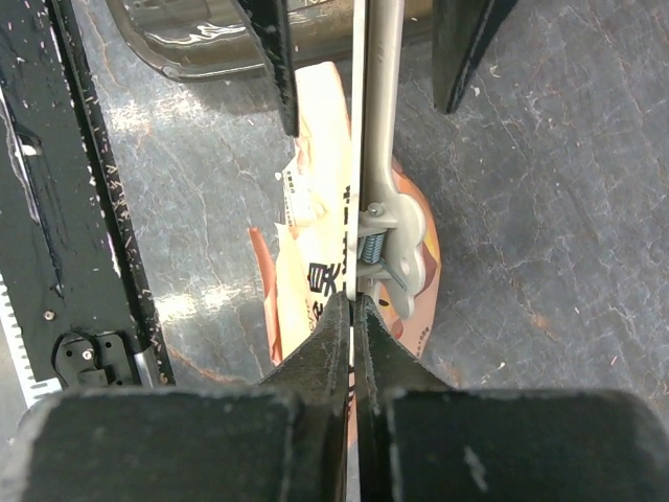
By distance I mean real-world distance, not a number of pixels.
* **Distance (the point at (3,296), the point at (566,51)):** 59.3cm.
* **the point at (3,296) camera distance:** 45.9cm.
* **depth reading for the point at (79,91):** 43.8cm.
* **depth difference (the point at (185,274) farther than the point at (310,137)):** 15.2cm.
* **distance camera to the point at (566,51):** 40.9cm.
